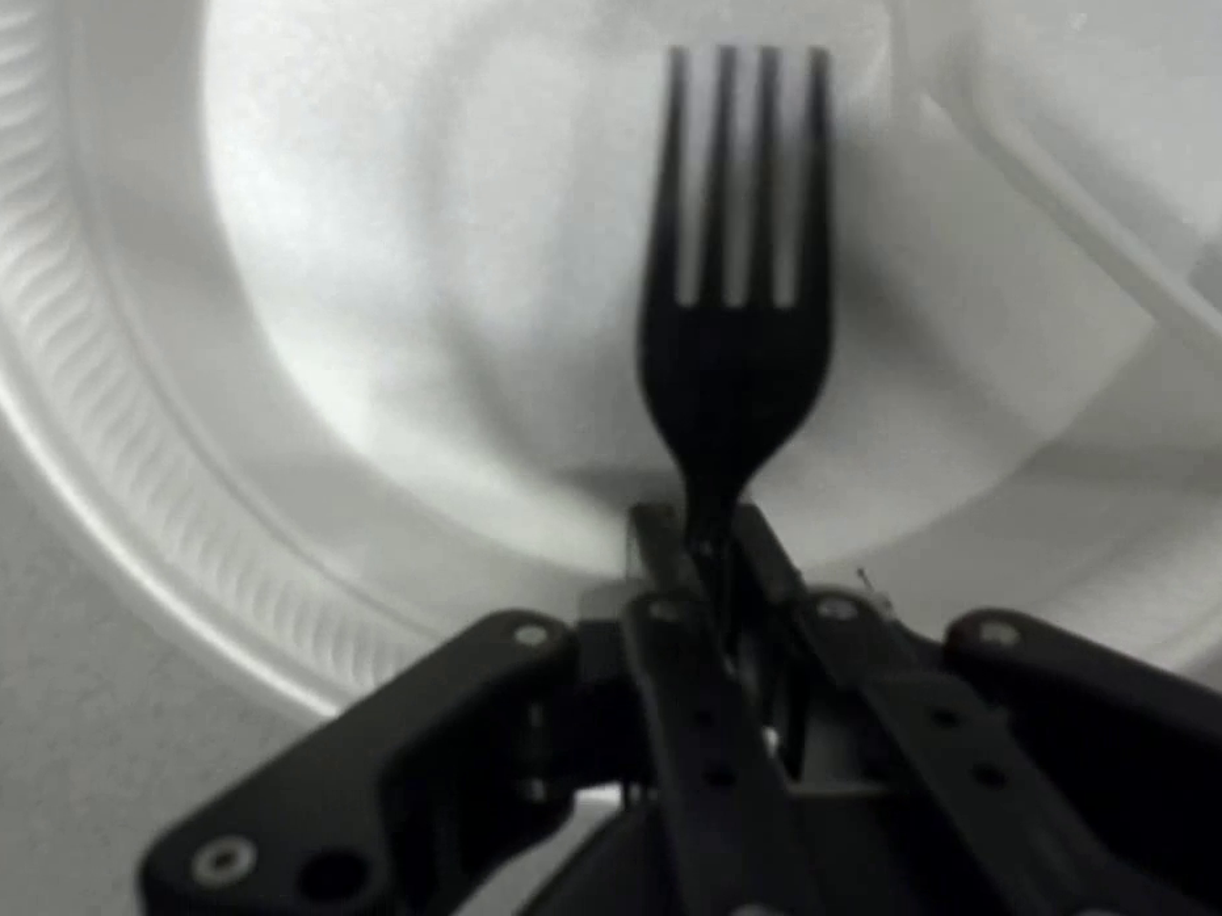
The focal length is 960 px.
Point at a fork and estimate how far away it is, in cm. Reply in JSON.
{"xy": [735, 360], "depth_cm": 15.4}
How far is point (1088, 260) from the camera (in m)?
0.154
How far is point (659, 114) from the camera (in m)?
0.146
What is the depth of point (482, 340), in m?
0.162
